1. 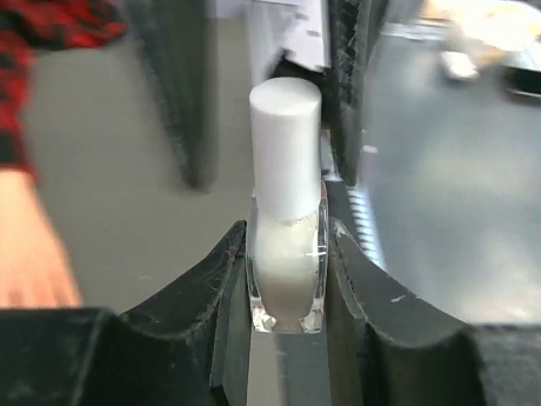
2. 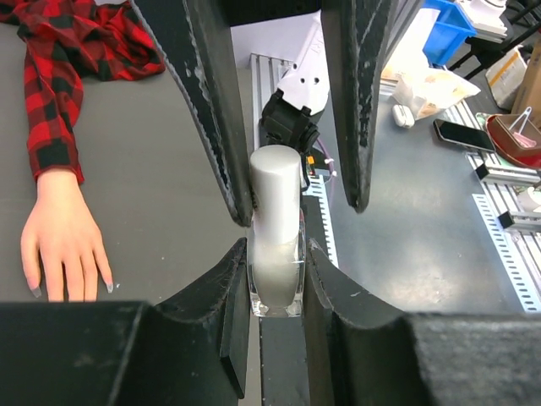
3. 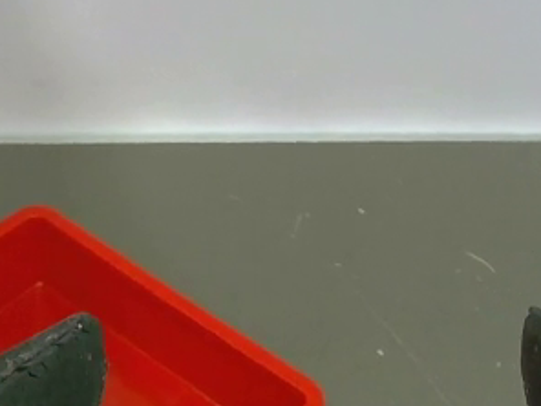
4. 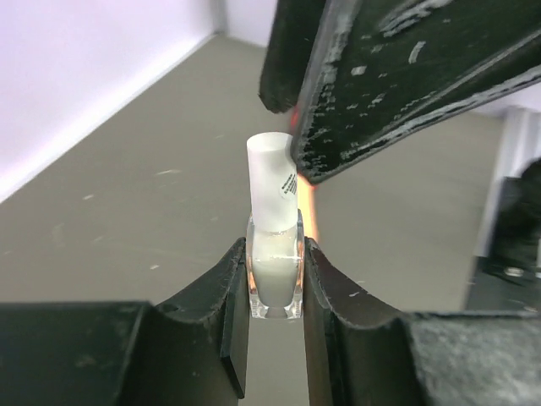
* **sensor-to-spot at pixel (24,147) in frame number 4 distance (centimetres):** 57
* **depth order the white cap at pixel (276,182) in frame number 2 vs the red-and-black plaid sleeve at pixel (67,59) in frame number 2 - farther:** red-and-black plaid sleeve
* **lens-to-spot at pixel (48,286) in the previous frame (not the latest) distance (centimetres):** 62
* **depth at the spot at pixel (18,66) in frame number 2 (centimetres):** 57
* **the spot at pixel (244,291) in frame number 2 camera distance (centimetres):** 11
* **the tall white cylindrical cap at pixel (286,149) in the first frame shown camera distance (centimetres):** 10
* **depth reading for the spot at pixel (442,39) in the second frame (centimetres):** 90
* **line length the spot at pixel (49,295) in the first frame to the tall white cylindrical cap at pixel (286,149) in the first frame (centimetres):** 42
